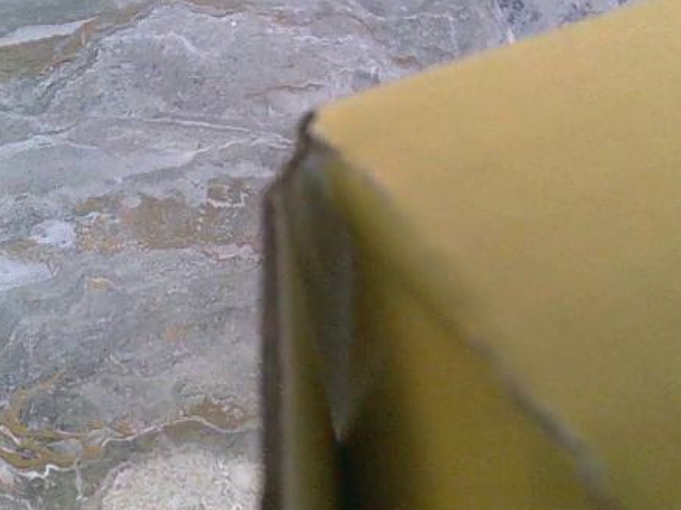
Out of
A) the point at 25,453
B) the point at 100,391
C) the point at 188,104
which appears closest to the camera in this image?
the point at 25,453

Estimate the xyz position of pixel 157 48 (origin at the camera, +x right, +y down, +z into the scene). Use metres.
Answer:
(-0.094, -0.106, 0.325)

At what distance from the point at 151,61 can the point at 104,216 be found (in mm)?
92

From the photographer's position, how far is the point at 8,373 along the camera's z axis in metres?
0.233

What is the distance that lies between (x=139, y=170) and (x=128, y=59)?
0.195ft

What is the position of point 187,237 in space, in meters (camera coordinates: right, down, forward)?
(-0.075, -0.008, 0.301)

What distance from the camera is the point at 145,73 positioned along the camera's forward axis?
0.316 metres

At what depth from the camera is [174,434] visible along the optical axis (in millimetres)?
266

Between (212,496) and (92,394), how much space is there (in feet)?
0.230

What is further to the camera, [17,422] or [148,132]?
[148,132]

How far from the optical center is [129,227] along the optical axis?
11.16 inches

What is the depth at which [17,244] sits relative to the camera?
250 mm

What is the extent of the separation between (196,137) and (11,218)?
10.4 centimetres

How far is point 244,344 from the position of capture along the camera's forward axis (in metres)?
0.303

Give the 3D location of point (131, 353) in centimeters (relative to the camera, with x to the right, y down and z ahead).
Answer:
(-9.1, 4.3, 26.5)

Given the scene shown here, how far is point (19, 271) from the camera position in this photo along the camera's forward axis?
0.247m

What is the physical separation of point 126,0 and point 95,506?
0.802ft

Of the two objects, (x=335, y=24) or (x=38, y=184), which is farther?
(x=335, y=24)

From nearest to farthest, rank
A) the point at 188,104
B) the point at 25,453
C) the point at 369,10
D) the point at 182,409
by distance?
1. the point at 25,453
2. the point at 182,409
3. the point at 188,104
4. the point at 369,10

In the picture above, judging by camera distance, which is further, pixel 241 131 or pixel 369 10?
pixel 369 10

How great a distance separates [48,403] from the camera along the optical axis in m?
0.238

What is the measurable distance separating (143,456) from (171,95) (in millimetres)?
180

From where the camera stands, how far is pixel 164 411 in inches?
10.48
